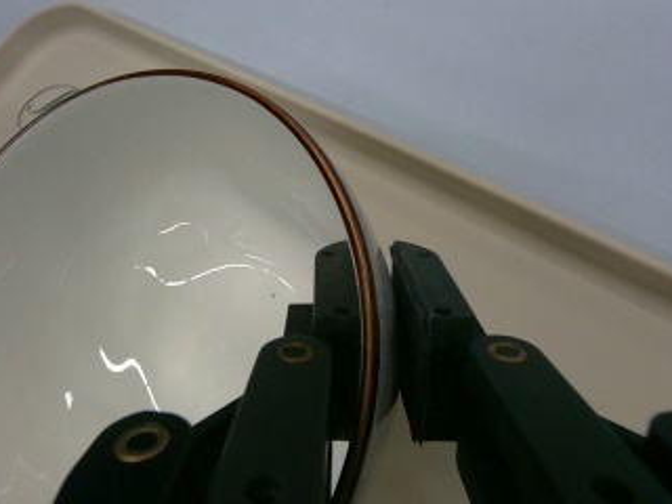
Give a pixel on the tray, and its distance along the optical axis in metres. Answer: [561, 292], 0.127 m
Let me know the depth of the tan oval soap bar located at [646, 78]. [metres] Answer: Not in frame.
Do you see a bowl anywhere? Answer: Yes.
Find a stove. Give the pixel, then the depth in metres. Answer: Not in this picture.
